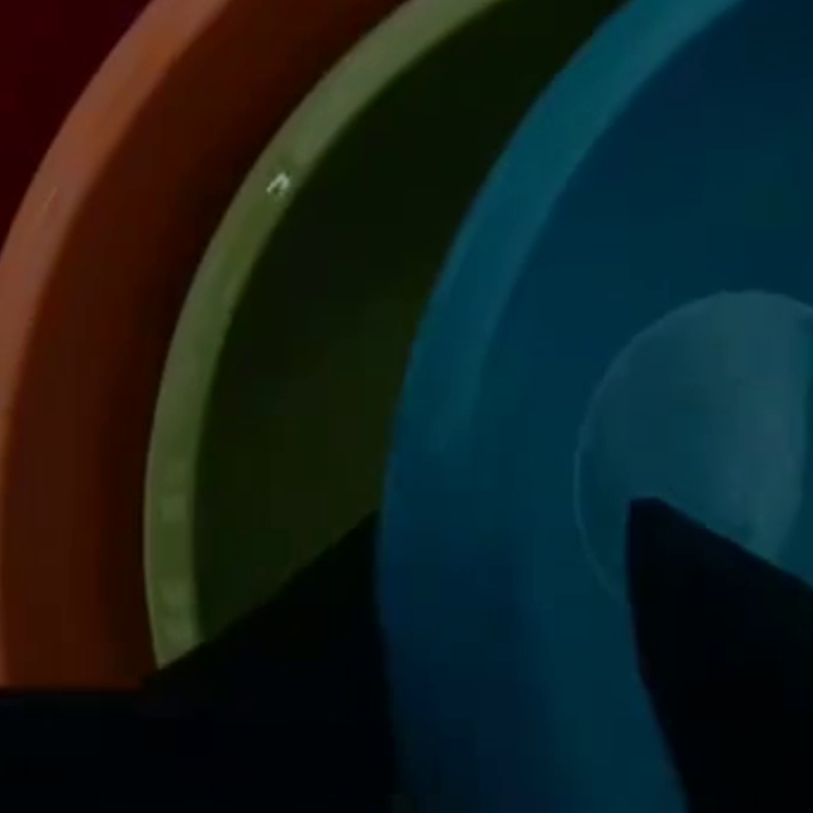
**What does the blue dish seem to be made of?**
Probably smooth plastic

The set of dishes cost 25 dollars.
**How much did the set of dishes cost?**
25 dollars

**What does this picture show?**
A dim close-up of overlapping round, rimmed dishes in orange, green and blue, with dark gripper fingers at the bottom.

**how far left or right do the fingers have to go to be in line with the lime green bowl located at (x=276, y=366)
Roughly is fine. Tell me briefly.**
4cm left to line up with the lime green bowl located at (x=276, y=366).

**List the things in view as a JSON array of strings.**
["orange bowl", "green bowl", "blue bowl", "dark gripper fingers"]

